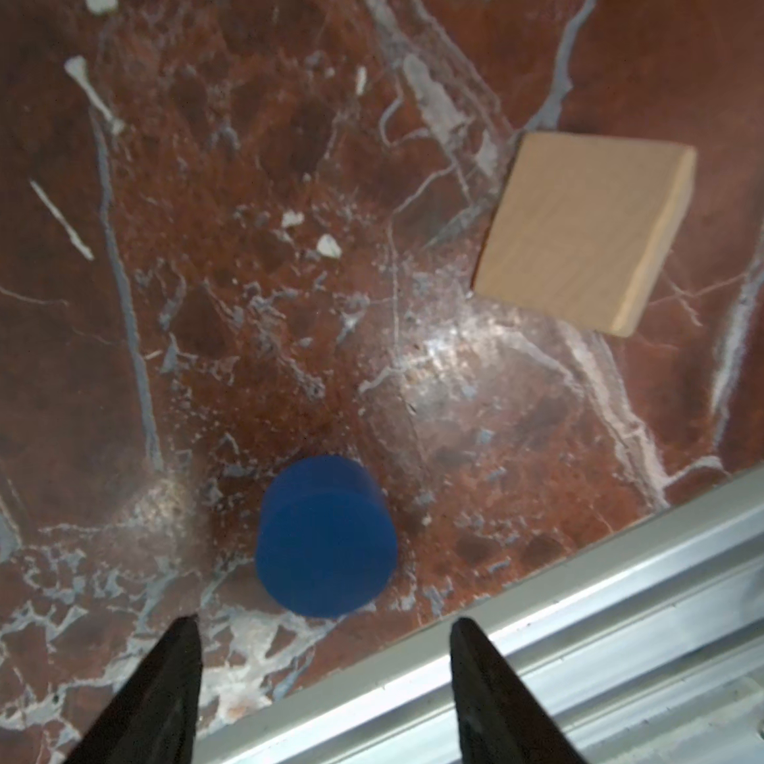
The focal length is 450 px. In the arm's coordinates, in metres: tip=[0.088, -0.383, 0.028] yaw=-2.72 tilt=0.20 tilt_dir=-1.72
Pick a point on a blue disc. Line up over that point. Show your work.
Blue disc: at (326, 557)
Spot straight below the gripper: (324, 631)
Error right in the picture: about 0.001 m
Error up in the picture: about 0.018 m
Picture right, in the arm's axes = (cos(yaw), sin(yaw)) = (cos(-2.72), sin(-2.72)) = (-0.912, -0.409)
Picture up, in the arm's axes = (-sin(yaw), cos(yaw)) = (0.409, -0.912)
Move = error right * picture right + error up * picture up = 0.001 * (-0.912, -0.409) + 0.018 * (0.409, -0.912) = (0.006, -0.017) m
Goal = tip + move = (0.088, -0.383) + (0.006, -0.017) = (0.094, -0.400) m
Distance to move = sqrt(0.006^2 + (-0.017)^2) = 0.018 m
Already lined up (within 0.02 m)? 0.018 < 0.02, so yes
